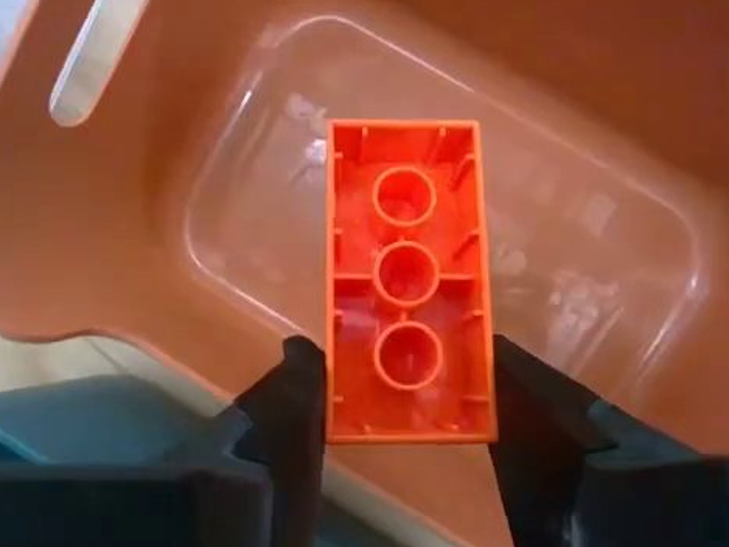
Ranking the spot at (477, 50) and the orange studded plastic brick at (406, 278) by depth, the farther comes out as the spot at (477, 50).
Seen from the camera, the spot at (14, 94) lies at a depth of 109 mm.
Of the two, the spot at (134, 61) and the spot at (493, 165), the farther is the spot at (493, 165).
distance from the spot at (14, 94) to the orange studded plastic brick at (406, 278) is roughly 95 mm
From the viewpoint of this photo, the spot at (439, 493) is 155 mm away.
